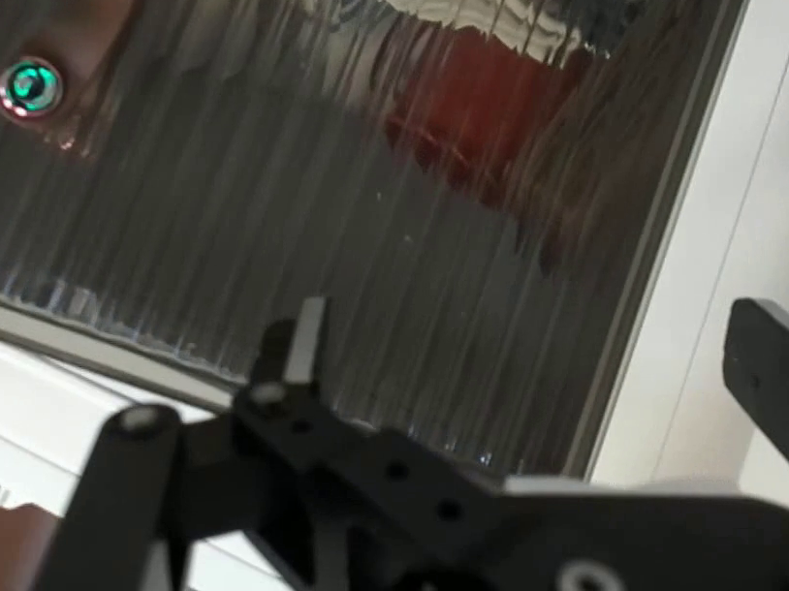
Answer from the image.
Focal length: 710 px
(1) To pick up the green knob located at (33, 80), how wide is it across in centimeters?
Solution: I'd put it at 2.5 centimeters.
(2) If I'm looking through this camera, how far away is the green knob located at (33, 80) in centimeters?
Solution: Depth: 27.9 centimeters.
